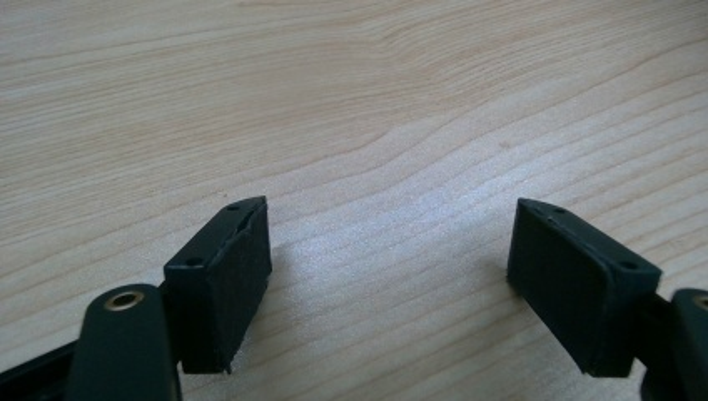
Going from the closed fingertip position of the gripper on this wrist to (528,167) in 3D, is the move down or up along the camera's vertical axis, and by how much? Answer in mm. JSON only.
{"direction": "up", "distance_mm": 19}

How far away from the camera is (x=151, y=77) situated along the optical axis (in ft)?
0.480

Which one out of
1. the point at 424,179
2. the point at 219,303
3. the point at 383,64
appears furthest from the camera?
the point at 383,64

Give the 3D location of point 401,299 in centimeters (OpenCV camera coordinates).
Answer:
(1.4, 2.8, 10.4)

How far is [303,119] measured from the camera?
136 mm

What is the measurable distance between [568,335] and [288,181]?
89mm

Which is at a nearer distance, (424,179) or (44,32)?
(424,179)

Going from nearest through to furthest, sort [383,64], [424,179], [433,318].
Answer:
[433,318]
[424,179]
[383,64]

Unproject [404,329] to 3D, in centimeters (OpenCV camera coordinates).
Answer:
(1.4, 3.6, 10.0)

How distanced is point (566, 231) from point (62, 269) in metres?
0.135

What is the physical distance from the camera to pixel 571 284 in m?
0.069

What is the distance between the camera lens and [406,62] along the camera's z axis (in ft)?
0.494

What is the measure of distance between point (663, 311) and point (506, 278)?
47 mm

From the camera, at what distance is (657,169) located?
0.410 ft

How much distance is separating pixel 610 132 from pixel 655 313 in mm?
95

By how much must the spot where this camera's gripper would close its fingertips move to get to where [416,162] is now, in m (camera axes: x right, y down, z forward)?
(0.012, -0.021, 0.013)

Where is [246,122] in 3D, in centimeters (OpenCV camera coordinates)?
(-4.0, -2.9, 13.5)

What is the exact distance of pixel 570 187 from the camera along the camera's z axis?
0.122 m

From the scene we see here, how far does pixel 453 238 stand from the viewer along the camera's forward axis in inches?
4.45

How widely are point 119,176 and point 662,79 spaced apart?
0.211 m

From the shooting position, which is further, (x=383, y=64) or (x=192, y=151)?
(x=383, y=64)

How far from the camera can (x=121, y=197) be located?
120 millimetres

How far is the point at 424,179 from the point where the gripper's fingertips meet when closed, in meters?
0.023

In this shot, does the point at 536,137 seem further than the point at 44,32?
No

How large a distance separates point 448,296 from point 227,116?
0.101 meters

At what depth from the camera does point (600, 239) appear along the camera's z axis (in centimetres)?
7.1

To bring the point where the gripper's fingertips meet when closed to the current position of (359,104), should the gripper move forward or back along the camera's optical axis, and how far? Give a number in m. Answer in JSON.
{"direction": "forward", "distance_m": 0.026}
